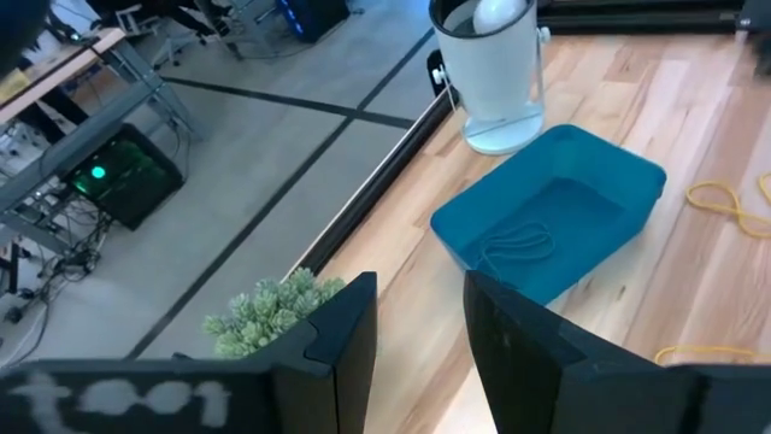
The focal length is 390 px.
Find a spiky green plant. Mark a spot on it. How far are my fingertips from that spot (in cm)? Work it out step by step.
Where the fingertips would meet: at (424, 289), depth ≈ 11.0 cm
Spiky green plant: at (266, 311), depth ≈ 31.2 cm
Forward = object depth − fingertip depth = 31.2 − 11.0 = 20.2 cm
Right of the fingertips ≈ -10.7 cm
Down from the fingertips ≈ 5.3 cm
Straight-line distance = √(forward² + right² + down²) = √(20.2² + (-10.7)² + 5.3²) = 23.5 cm
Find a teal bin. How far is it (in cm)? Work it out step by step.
Position in the image: (545, 217)
Edge pixels: (513, 155), (596, 263)
Size in the image = √((596 − 513)² + (263 − 155)²) = 136 px
Physical size ≈ 13.3 cm
Depth = focal length × physical size ÷ size in the image = 390 × 13.3 ÷ 136 = 38.1 cm
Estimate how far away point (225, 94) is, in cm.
331.4
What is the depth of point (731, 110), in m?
0.42
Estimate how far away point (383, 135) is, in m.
2.12
